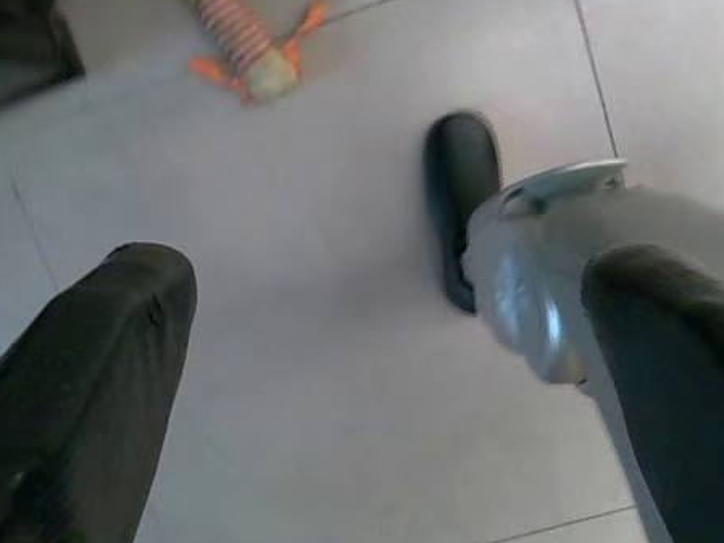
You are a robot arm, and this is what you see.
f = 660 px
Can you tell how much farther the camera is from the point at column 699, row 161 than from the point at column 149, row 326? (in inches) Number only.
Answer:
20.3
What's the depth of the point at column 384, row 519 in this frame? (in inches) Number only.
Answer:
28.3
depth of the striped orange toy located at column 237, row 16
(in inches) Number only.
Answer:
21.8
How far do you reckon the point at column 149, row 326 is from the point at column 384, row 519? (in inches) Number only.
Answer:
27.2
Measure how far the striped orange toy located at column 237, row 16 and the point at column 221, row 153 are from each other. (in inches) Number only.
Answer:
5.0
